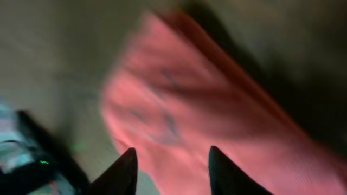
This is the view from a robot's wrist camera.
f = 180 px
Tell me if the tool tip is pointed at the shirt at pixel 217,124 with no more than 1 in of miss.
no
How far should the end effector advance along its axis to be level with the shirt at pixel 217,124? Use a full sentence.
Only counting the approach direction, the shirt at pixel 217,124 is forward of the fingertip plane by 9.4 cm.
